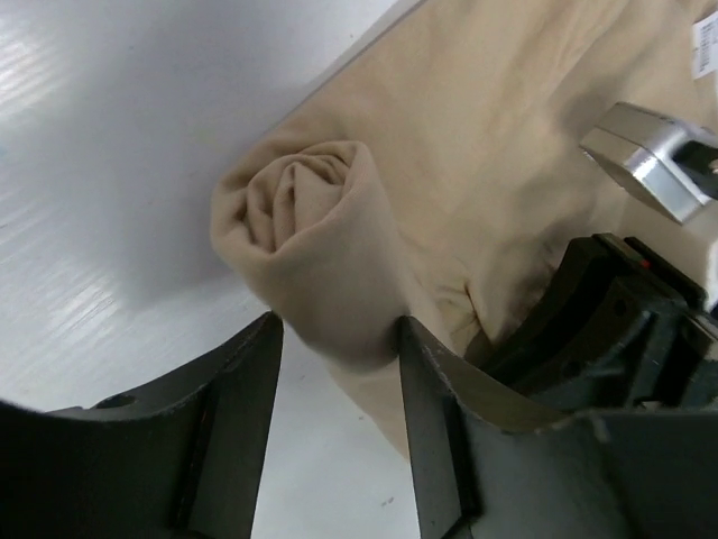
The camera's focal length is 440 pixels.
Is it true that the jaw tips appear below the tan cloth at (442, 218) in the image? Yes.
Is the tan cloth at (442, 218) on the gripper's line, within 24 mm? No.
